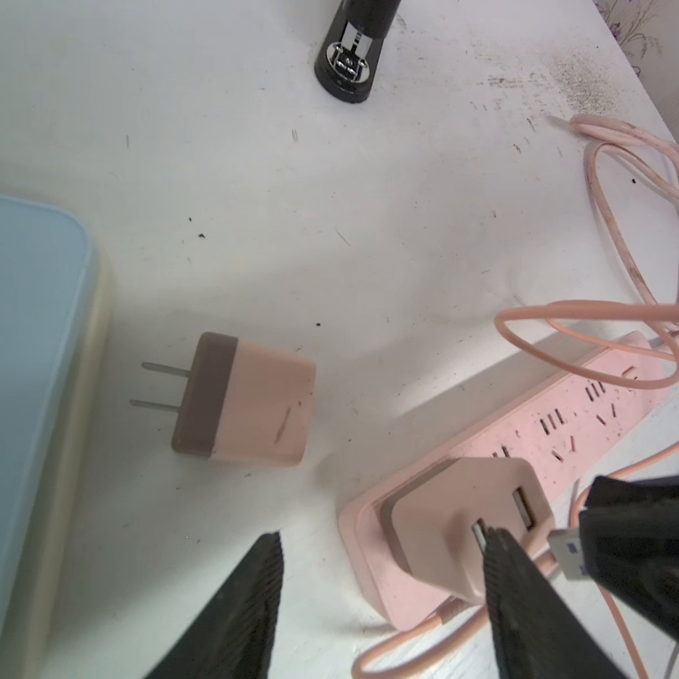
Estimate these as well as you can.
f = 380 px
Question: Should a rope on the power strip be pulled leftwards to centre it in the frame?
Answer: Yes

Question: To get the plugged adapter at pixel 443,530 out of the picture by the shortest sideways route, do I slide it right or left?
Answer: Right

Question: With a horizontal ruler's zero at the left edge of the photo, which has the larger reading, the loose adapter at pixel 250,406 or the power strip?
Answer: The power strip

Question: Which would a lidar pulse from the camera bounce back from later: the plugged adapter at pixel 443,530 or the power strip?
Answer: The power strip

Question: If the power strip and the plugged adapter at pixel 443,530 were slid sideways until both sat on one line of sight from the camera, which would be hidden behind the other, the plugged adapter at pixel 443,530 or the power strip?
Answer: The power strip

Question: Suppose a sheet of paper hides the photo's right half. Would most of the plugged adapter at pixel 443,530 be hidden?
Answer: Yes

